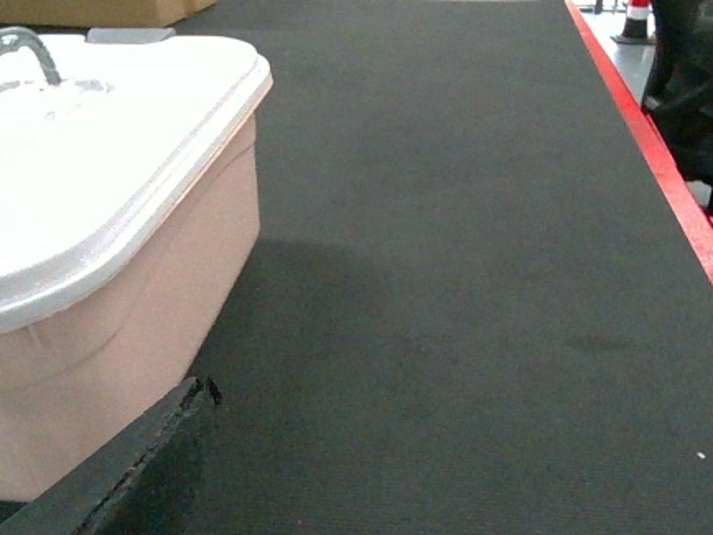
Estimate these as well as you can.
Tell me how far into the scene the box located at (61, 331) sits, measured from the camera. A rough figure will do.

Approximately 277 millimeters

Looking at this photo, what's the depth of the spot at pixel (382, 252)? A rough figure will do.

Approximately 552 millimeters

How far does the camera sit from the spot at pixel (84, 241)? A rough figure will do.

Approximately 268 millimeters

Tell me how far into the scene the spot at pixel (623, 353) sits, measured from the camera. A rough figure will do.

Approximately 430 millimeters

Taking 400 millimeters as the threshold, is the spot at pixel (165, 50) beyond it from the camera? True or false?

True

